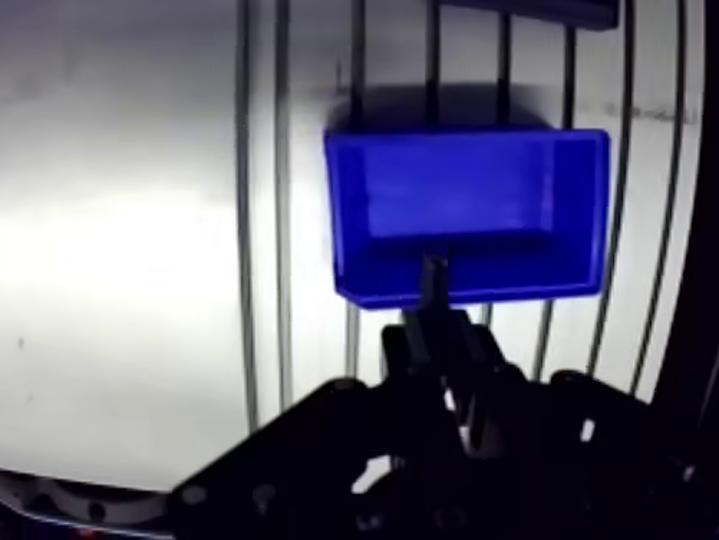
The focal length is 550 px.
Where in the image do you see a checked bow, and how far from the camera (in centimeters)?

not in the image

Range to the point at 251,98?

35.1 cm

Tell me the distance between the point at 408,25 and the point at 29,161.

28.2 cm

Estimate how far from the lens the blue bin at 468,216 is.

38.1 cm

